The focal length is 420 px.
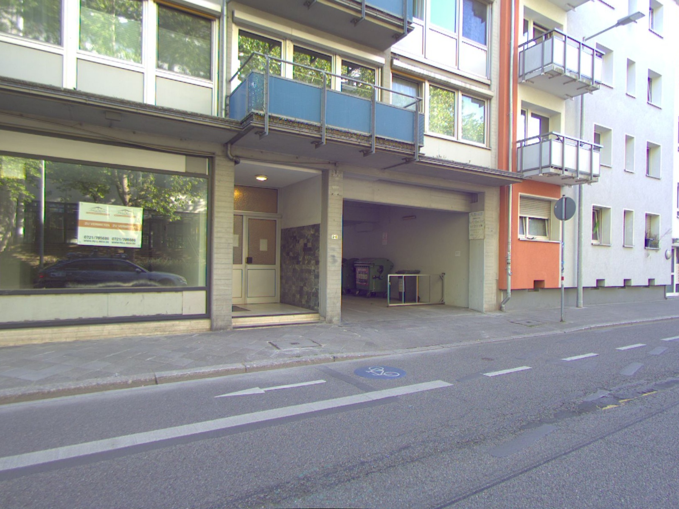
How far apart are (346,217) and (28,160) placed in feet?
34.9

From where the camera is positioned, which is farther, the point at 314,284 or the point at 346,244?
the point at 346,244

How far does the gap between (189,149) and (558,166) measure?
388 inches

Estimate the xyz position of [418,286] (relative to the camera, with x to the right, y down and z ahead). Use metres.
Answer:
(2.73, 1.06, 14.71)

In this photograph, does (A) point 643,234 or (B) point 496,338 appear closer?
(B) point 496,338

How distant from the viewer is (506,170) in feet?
37.1

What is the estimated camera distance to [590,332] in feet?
31.2

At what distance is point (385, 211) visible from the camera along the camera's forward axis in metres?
16.3

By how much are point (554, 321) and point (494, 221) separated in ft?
10.6

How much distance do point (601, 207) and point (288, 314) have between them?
12877 millimetres

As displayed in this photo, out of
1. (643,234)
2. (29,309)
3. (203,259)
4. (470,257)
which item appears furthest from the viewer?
(643,234)

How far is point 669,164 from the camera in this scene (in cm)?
1841

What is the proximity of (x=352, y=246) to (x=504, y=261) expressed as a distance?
7.23 meters

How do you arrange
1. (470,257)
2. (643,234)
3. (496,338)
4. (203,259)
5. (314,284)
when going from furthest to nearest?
(643,234) → (470,257) → (314,284) → (496,338) → (203,259)

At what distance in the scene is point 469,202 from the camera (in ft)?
41.5

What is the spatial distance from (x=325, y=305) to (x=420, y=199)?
14.1 ft

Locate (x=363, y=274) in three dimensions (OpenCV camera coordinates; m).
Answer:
(0.86, 0.72, 15.50)

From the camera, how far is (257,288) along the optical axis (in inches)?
441

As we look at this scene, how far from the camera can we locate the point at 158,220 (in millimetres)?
13106

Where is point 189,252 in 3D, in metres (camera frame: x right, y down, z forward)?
(-3.29, -0.04, 9.07)

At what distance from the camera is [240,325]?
8.36 meters

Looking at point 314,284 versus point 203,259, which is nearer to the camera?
point 203,259

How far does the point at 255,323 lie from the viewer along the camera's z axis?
8.62 metres
